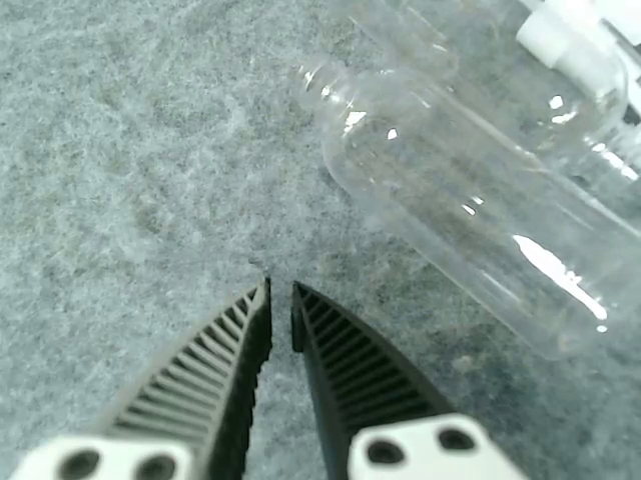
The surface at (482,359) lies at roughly 13.5 cm from the camera.
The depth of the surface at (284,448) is 13.7 cm.
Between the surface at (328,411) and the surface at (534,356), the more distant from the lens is the surface at (534,356).
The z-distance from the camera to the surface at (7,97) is 17.8 cm.
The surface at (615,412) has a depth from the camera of 12.8 cm.
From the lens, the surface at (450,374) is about 13.6 cm away.
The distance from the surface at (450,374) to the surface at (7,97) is 19.3 cm.
